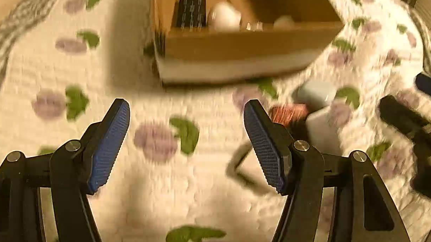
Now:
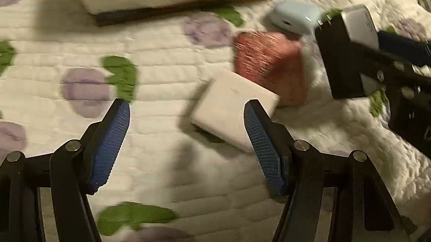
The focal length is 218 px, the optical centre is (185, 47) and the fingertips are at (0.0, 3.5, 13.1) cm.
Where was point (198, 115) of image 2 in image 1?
[243, 166]
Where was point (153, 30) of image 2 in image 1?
[210, 97]
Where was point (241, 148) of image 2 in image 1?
[269, 189]
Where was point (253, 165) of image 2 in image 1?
[276, 201]
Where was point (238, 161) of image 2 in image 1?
[266, 198]
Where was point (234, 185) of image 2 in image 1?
[263, 214]
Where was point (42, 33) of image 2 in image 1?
[114, 88]
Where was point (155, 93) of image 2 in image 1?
[211, 147]
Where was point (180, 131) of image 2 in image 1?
[227, 176]
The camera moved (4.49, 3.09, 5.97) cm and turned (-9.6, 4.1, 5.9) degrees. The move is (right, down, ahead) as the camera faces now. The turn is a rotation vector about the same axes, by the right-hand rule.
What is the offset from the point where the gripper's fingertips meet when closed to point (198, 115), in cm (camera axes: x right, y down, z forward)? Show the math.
Match in image 1: (243, 166)
Lens distortion: too large to triangulate
Depth: about 15.2 cm
Right of the camera: about 0.9 cm
Down from the camera: about 5.0 cm
From the fingertips = (right, down, depth) - fingertips = (0.9, 5.0, 15.2) - (0.0, 3.5, 13.1) = (0.9, 1.5, 2.1) cm
Between the fingers? no
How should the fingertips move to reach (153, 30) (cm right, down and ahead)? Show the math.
Match in image 1: (210, 97)
Lens distortion: small
Without the rotation = (210, 97) rotated by (9.6, -4.1, -5.9) degrees = (197, 58)
Disparity in x = 197 - 153 = 44 px
Pixels from centre = 197 - 185 = 12 px
Depth = (focal length * move right - pixels from centre * move ahead) / disparity = (218 * 4.49 - 12 * 5.97) / 44 = (978.82 - 71.64) / 44 = 907.18 / 44 = 20.6 cm
Right of the camera = (x - centre x) * depth / focal length = (153 - 185) * 20.6 / 218 = -3.0 cm
Down from the camera = (y - centre y) * depth / focal length = (30 - 47) * 20.6 / 218 = -1.6 cm
From the fingertips = (right, down, depth) - fingertips = (-3.0, -1.6, 20.6) - (0.0, 3.5, 13.1) = (-3.0, -5.1, 7.5) cm
Between the fingers? no
